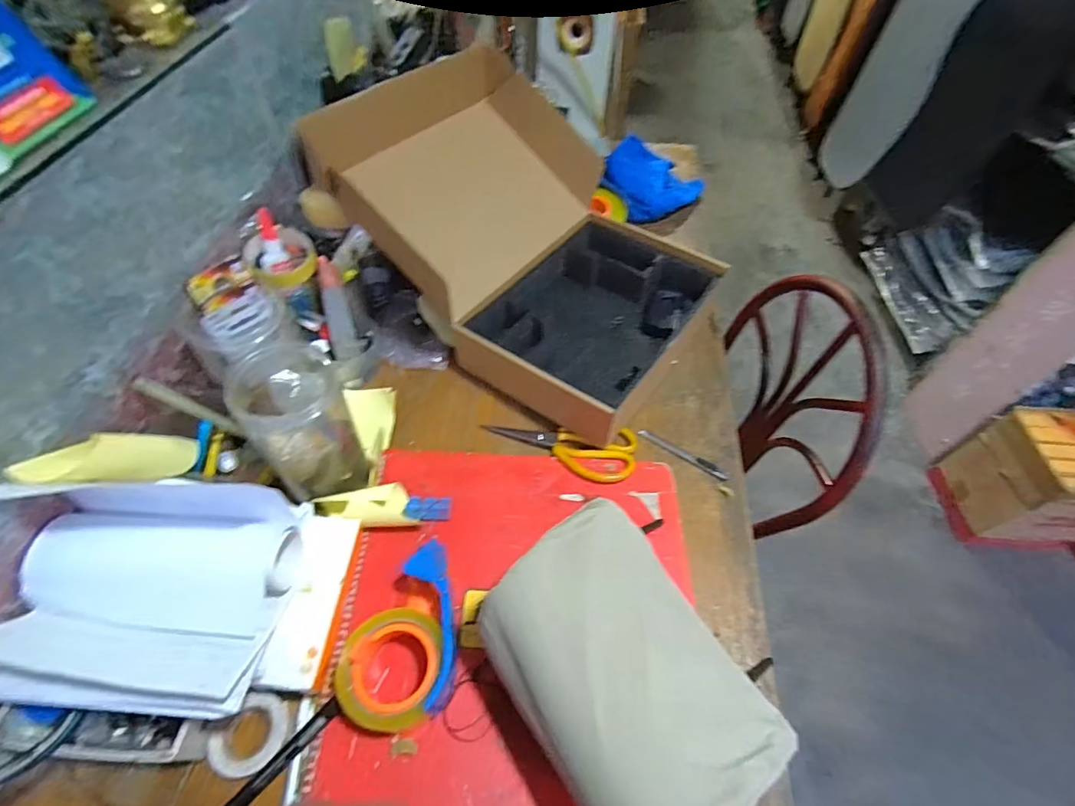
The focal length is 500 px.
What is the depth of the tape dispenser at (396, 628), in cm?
48.7
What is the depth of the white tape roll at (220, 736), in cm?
46.0
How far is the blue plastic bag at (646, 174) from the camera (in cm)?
102.1
